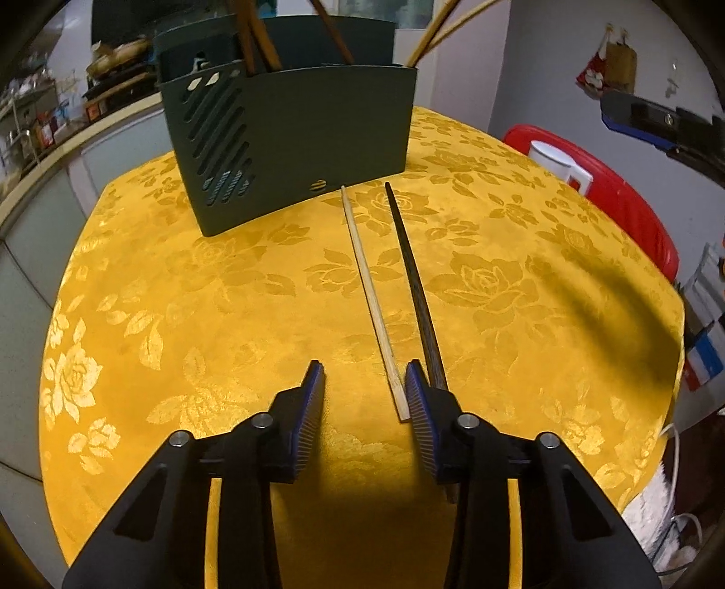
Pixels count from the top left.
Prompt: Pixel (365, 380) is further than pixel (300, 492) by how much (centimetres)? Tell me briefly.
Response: 3.5 cm farther.

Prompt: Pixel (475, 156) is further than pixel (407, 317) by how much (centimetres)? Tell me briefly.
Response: 17.0 cm farther.

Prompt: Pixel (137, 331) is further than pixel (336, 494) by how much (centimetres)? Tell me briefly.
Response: 4.2 cm farther.

